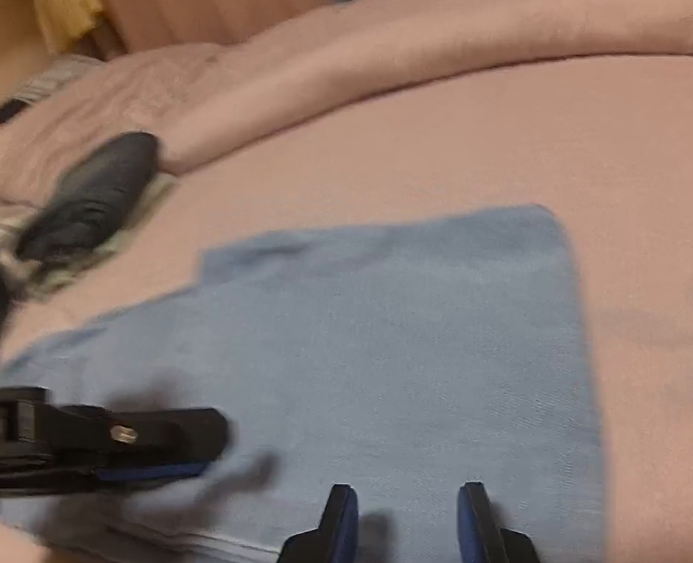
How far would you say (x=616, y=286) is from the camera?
0.172 metres

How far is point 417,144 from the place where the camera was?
1.161 feet

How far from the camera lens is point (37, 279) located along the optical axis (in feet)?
1.954

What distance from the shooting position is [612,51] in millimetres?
378

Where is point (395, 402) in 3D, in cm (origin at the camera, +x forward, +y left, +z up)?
(16.8, -1.8, -4.5)

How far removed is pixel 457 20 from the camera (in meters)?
0.409

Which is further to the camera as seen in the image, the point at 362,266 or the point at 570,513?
the point at 362,266

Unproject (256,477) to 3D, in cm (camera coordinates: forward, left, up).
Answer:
(17.0, 3.8, -7.7)

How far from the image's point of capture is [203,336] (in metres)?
0.245

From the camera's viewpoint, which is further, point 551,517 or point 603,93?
point 603,93

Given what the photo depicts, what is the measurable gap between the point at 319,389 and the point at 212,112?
0.498 metres

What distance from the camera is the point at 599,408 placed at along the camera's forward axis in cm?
13.6

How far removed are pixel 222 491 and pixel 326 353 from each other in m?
0.074

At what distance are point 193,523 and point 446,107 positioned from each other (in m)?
0.374

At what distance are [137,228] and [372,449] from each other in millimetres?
487

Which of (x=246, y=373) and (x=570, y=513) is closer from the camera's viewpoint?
(x=570, y=513)

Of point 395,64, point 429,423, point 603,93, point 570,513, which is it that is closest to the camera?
point 570,513

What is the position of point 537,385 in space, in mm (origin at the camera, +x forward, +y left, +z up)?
(151, -68, -36)

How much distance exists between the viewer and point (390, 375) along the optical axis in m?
0.177

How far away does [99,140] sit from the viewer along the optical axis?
755 mm

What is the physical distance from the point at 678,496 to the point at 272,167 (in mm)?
437

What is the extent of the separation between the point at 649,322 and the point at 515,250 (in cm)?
7.1

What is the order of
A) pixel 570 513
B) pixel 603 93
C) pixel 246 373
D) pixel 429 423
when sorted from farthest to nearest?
pixel 603 93, pixel 246 373, pixel 429 423, pixel 570 513
